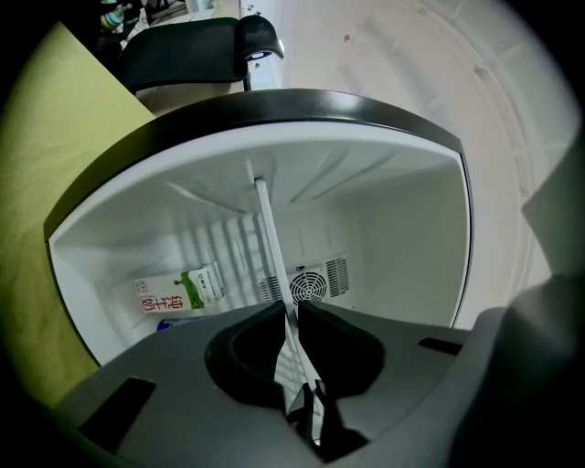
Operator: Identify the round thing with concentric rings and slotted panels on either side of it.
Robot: A fan grille
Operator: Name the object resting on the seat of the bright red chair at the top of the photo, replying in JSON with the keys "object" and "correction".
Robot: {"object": null, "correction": "The chair at the top is black, not bright red, and no object is clearly visible on its seat."}
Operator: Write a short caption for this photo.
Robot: Gripper reaching into a nearly empty white container
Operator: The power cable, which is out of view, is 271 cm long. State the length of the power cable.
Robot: The power cable is 271 cm long.
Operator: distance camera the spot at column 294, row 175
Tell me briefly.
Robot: Around 107 mm.
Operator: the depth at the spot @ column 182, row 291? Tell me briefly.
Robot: Approximately 127 mm.
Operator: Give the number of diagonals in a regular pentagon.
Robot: Five diagonals
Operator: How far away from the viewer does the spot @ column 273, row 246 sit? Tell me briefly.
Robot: 99 mm from the camera.
